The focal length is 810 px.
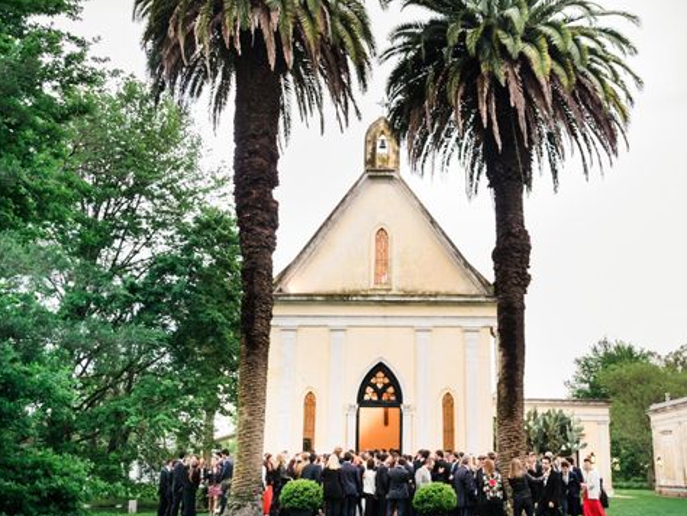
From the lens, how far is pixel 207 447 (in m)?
31.2

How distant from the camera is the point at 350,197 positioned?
29088 mm

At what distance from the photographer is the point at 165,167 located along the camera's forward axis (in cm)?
2949

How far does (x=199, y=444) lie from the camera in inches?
1193

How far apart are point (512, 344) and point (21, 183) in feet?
38.2

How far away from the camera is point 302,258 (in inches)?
1118

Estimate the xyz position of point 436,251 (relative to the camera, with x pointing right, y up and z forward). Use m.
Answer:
(3.30, 0.23, 28.33)

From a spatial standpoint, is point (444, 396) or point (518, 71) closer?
point (518, 71)

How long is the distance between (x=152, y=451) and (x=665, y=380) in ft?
164

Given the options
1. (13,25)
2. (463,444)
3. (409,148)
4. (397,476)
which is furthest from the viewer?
(463,444)

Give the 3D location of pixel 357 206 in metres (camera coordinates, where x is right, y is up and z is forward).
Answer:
(0.50, 1.86, 29.03)

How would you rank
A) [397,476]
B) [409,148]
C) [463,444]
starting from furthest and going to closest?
[463,444], [409,148], [397,476]

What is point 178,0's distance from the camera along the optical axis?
20.1 m

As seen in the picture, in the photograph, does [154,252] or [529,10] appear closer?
[529,10]

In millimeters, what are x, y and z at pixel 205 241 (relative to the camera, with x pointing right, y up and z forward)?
(-4711, 581, 27825)

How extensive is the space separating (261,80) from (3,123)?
9075 mm

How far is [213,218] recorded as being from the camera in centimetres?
2820

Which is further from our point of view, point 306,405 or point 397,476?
point 306,405

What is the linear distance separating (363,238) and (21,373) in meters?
18.9

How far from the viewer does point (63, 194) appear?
15071 mm

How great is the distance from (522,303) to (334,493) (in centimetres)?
630

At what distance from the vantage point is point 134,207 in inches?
1159

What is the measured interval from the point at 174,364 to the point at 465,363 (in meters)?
9.80
